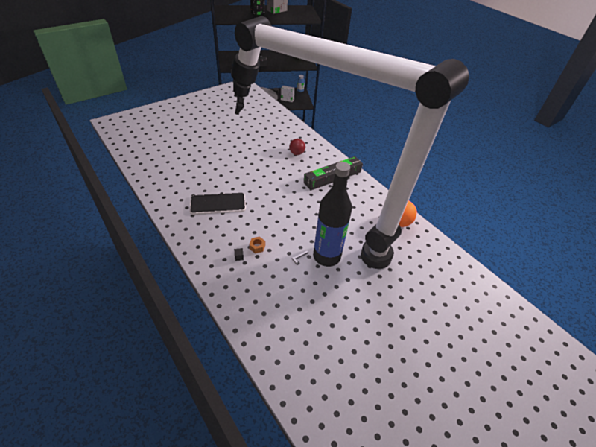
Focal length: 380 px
Tell me how far it is between the nut at (x=256, y=241) and the phone at (x=217, y=203). Roughly is fine. Don't use digits.

One hundred eighty-eight millimetres.

Tell me how far it is between the box at (x=328, y=172) and the ball at (x=297, y=147). Roughly is fine. Don't use digits.

One hundred fifty-five millimetres.

Tell me how far it is between the spot at (x=430, y=112) and the spot at (x=337, y=261). Roughly is fine. Don't use digits.

Four hundred fifty-four millimetres.

Tell me how far it is between the spot at (x=217, y=211) and the spot at (x=103, y=123). Roughly is fine. Don't use digits.

Six hundred thirty-nine millimetres.

Tell me how far it is between the spot at (x=460, y=290) and the spot at (x=255, y=205). Roughly is fine. Don't use digits.

Six hundred five millimetres.

The ball at (x=297, y=147) vs the spot at (x=445, y=81), which is nearer the lens?

The spot at (x=445, y=81).

